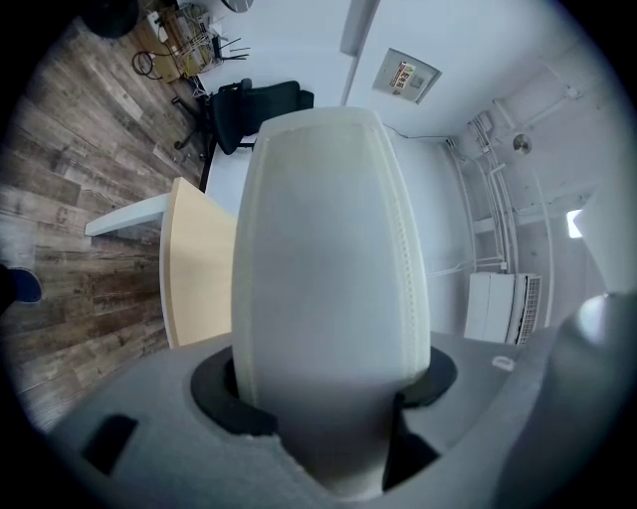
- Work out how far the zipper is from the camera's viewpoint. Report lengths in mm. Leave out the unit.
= zipper not visible
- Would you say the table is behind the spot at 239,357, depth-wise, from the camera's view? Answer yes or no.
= yes
